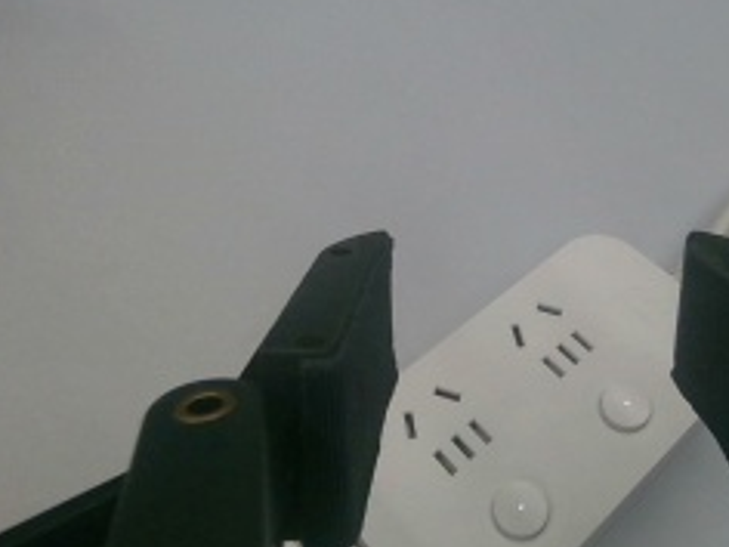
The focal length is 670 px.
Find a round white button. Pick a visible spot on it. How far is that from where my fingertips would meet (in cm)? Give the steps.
Where the fingertips would meet: at (515, 279), depth: about 11.2 cm
Round white button: at (520, 502), depth: about 17.3 cm
Ahead = object depth - fingertip depth = 17.3 - 11.2 = 6.1 cm
Right of the fingertips: about 0.6 cm
Down from the fingertips: about 6.1 cm
Straight-line distance = sqrt(ahead^2 + right^2 + down^2) = sqrt(6.1^2 + 0.6^2 + 6.1^2) = 8.6 cm
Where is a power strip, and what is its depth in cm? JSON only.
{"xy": [539, 418], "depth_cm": 18.7}
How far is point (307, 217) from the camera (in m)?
0.264
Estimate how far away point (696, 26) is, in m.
0.350
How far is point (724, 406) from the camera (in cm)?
8.8
